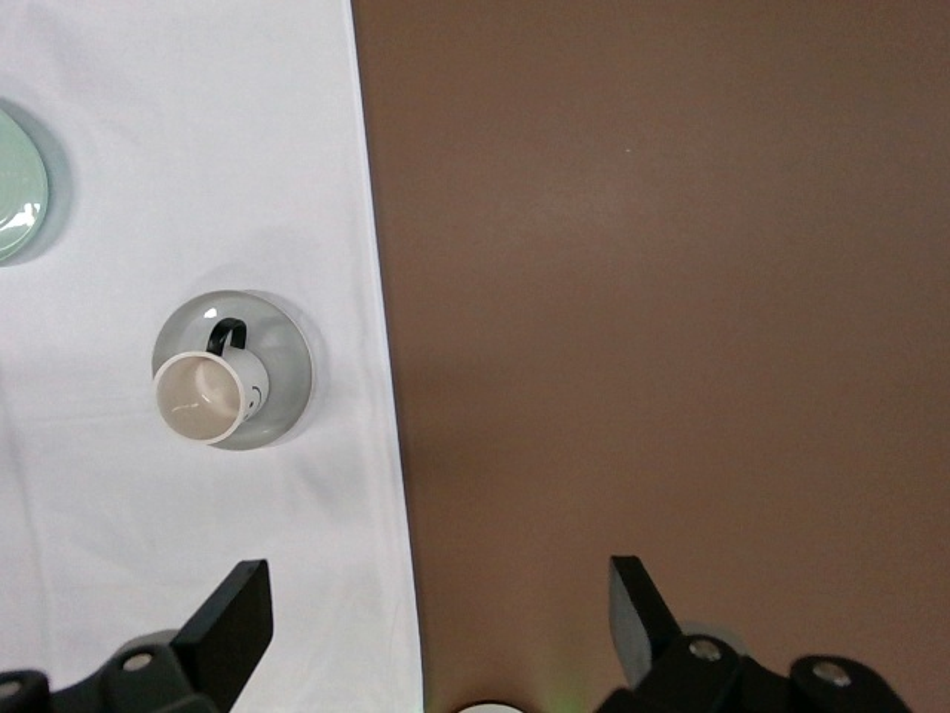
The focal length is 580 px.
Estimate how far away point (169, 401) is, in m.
0.579
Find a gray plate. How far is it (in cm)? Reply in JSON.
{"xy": [275, 337], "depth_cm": 65.1}
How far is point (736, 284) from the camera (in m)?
0.640
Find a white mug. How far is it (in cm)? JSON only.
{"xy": [213, 389], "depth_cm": 64.6}
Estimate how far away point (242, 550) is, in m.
0.696
